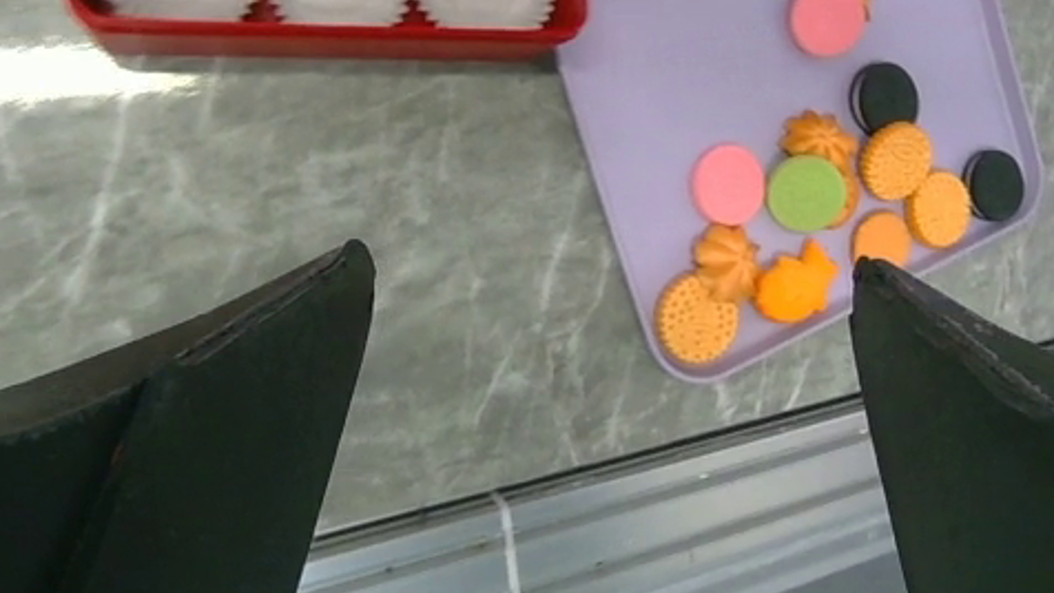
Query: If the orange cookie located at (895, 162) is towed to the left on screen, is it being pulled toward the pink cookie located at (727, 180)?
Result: yes
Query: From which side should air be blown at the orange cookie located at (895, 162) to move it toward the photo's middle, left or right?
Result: right
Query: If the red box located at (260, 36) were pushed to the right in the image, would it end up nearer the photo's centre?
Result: yes
